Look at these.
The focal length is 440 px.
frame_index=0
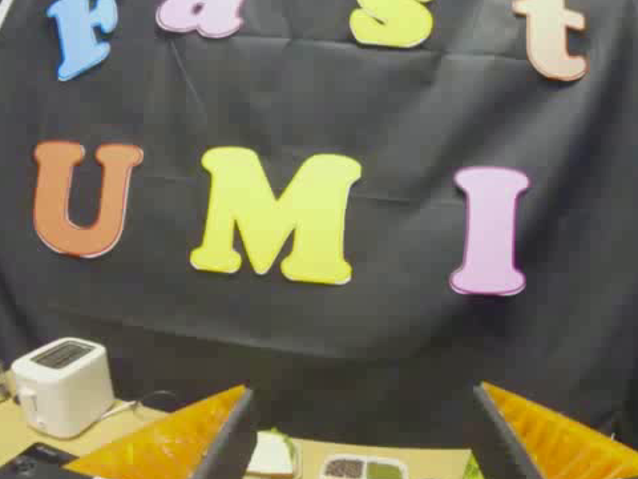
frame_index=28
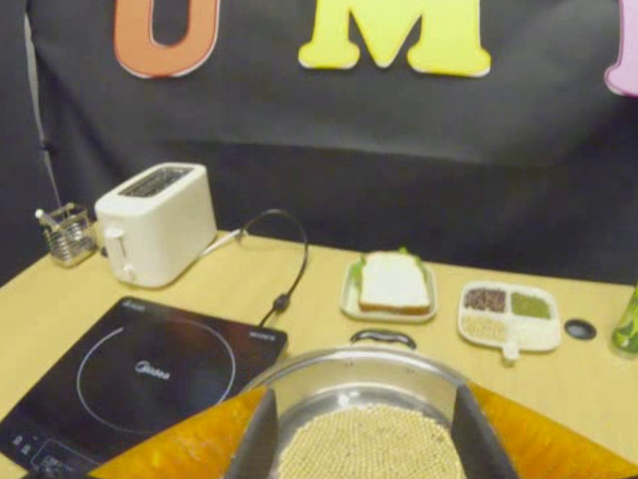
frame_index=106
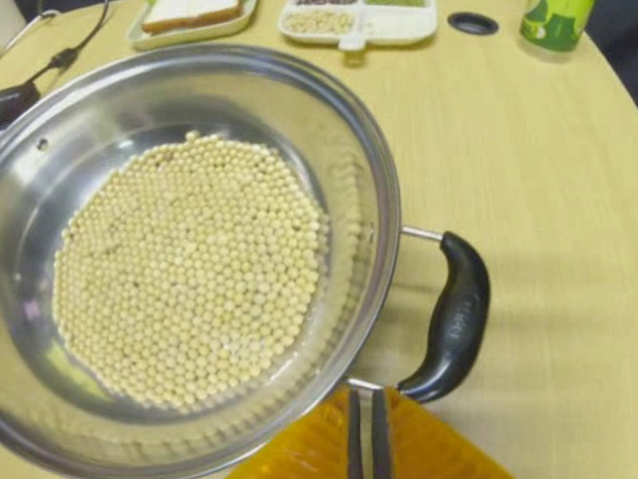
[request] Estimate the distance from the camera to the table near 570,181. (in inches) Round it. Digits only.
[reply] 10
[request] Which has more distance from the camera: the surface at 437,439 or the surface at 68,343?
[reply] surface at 68,343
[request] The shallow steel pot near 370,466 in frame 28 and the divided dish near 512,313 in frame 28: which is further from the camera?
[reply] divided dish
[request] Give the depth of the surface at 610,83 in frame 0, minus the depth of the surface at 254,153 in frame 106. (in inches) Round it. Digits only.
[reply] 22
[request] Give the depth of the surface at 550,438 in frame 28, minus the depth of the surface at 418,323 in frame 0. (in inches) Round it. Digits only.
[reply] -32
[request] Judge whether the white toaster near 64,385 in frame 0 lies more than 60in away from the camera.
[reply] no
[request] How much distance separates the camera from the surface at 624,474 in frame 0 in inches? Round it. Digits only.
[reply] 3
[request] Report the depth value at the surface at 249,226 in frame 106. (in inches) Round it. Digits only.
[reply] 10
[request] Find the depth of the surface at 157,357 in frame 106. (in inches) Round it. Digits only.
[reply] 8
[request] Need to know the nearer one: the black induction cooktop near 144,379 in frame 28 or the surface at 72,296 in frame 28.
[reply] black induction cooktop near 144,379 in frame 28
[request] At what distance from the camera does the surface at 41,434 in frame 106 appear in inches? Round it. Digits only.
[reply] 6
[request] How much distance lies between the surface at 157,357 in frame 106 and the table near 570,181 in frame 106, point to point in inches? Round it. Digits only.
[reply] 12
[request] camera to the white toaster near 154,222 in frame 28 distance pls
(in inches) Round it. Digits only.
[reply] 25
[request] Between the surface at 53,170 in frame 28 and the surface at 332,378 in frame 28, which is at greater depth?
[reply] surface at 53,170 in frame 28
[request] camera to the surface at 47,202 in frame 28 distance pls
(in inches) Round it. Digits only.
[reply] 36
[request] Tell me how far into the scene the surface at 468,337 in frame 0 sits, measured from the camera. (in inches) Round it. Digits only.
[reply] 35
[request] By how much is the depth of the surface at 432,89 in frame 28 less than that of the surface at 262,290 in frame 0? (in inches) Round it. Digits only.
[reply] 8
